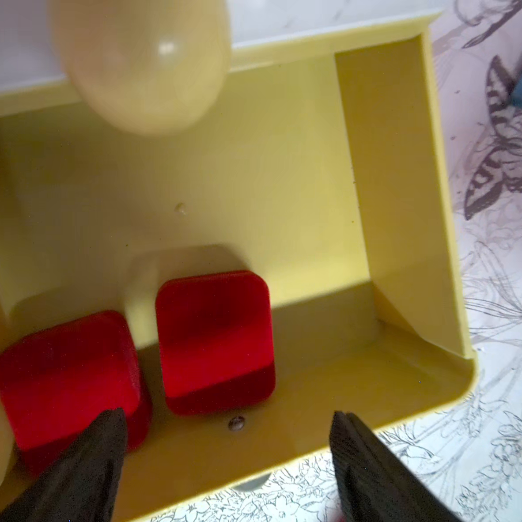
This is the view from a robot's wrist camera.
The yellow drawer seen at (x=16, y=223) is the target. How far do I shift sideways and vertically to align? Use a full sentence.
The sideways and vertical offset from the gripper's axis to the yellow drawer seen at (x=16, y=223) is 9.9 centimeters left and 4.0 centimeters up.
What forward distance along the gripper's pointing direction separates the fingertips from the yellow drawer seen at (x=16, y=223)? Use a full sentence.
Counting only the direction the gripper points, the yellow drawer seen at (x=16, y=223) is ahead of the jaw tips by 6.8 centimeters.
